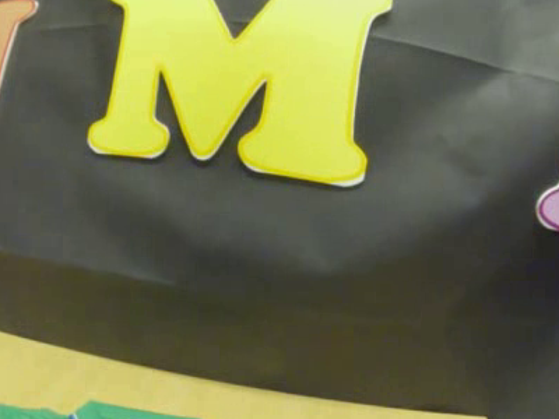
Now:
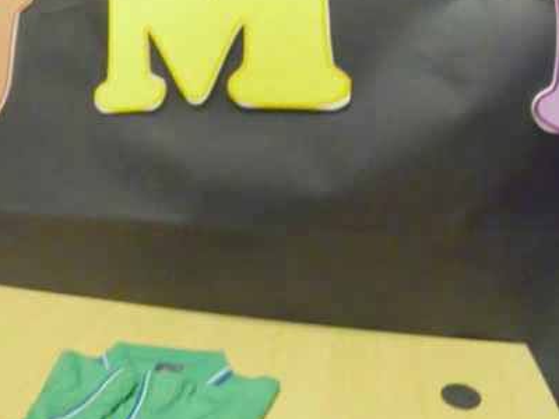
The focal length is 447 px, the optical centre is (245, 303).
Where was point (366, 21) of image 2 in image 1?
[393, 95]
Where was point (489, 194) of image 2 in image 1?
[479, 282]
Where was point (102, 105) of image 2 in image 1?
[96, 144]
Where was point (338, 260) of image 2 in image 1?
[322, 333]
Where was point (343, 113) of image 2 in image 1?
[353, 191]
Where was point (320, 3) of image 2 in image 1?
[351, 70]
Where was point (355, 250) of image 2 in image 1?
[340, 325]
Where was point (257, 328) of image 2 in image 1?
[229, 392]
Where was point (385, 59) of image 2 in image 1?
[405, 139]
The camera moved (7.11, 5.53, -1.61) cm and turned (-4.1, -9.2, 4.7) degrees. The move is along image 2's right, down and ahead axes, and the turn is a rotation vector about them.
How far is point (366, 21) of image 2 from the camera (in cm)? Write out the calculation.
Match in image 1: (393, 95)
Lens distortion: too large to triangulate
Depth by eye ≈ 39.5 cm
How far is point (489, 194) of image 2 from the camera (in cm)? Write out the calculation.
Match in image 1: (479, 282)
Lens distortion: too large to triangulate
Depth by eye ≈ 46.1 cm
